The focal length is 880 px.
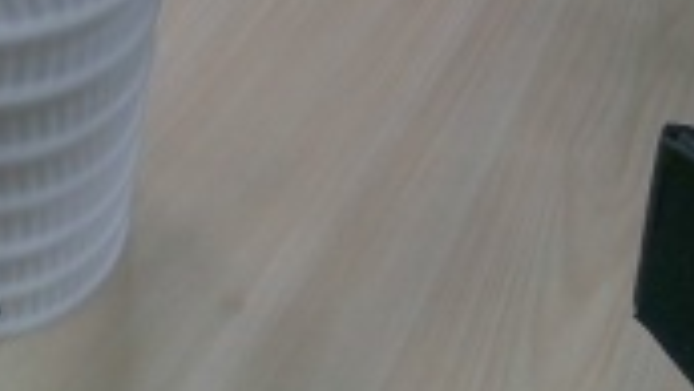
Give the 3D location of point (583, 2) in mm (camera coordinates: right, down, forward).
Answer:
(95, -80, 368)

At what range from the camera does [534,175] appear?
0.950ft

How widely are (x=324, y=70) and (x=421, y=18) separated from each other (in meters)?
0.055

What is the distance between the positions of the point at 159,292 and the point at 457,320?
8.0 cm

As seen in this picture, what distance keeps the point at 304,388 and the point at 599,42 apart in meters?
0.201

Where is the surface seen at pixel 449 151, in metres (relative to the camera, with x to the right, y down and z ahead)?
(0.032, -0.015, 0.286)

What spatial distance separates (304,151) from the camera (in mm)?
269

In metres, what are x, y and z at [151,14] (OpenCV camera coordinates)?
(-0.039, -0.036, 0.170)

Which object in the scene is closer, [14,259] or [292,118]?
[14,259]

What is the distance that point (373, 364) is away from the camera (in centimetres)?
22.6

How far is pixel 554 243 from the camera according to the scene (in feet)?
0.893

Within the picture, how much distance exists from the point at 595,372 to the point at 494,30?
0.143 m

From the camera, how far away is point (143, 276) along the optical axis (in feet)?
0.733

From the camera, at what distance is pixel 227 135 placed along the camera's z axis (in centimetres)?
26.4

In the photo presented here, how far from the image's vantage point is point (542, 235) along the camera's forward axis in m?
0.273

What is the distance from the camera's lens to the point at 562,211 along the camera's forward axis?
0.282m

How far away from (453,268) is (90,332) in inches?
4.05

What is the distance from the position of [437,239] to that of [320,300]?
0.145 ft

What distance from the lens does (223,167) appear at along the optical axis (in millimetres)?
256
